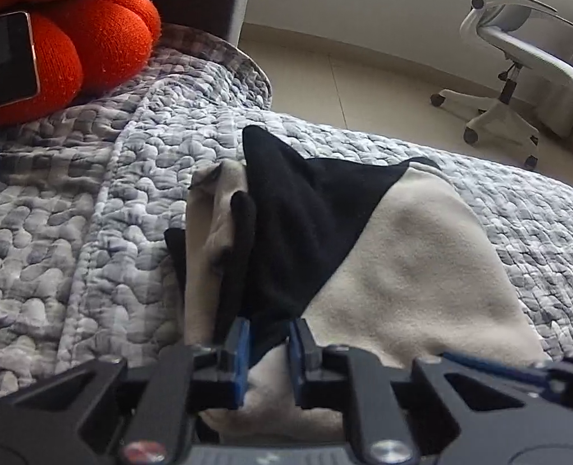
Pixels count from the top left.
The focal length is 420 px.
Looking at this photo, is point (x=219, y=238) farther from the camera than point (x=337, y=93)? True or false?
false
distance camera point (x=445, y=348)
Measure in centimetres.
approximately 18.5 cm
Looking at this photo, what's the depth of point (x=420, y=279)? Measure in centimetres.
approximately 21.3 cm
